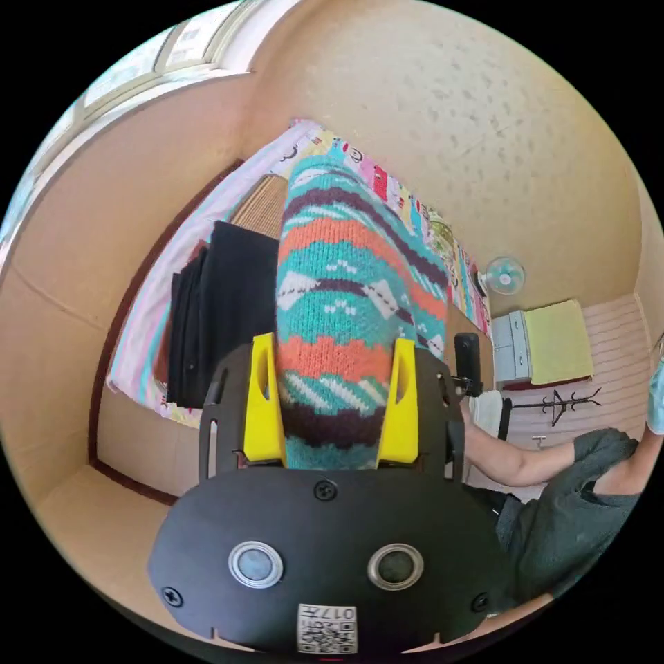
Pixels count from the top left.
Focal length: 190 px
Q: In three-dimensional space, how far apart are the surface at <505, 377> and the surface at <458, 223>? Answer in a sentence.
A: The straight-line distance between the surface at <505, 377> and the surface at <458, 223> is 180.9 cm.
Q: how far is it the surface at <292, 510> to the surface at <492, 250>
Answer in a sentence.
A: The surface at <292, 510> and the surface at <492, 250> sit about 199.4 cm from each other.
Q: Tell me: the surface at <438, 180> or the surface at <505, 377>, which is nearer the camera? Answer in a sentence.
A: Comparing the surface at <438, 180> and the surface at <505, 377>, the smaller distance from the camera belongs to the surface at <438, 180>.
Q: How far from the camera would you say the surface at <292, 510> is? Answer in a sentence.
A: Relative to the camera, the surface at <292, 510> sits at a depth of 4.0 cm.
Q: Tell me the distance from the camera to the surface at <458, 223>. Answer in a sentence.
A: The surface at <458, 223> has a depth from the camera of 116.8 cm.
Q: The surface at <402, 407> or the surface at <492, 250>: which one is nearer the camera? Answer in a sentence.
A: Of the surface at <402, 407> and the surface at <492, 250>, the camera is closer to the surface at <402, 407>.
Q: The surface at <481, 291> is how far from the camera? Answer in a sentence.
A: Relative to the camera, the surface at <481, 291> sits at a depth of 136.8 cm.
